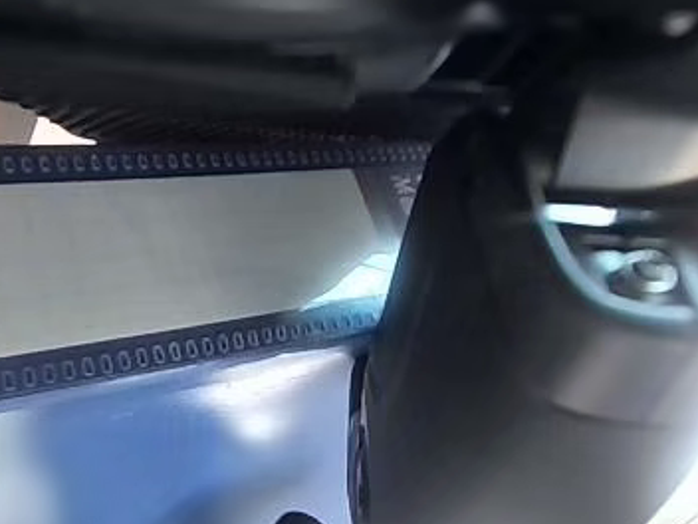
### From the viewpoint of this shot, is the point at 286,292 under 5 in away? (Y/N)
Y

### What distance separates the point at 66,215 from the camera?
80 mm

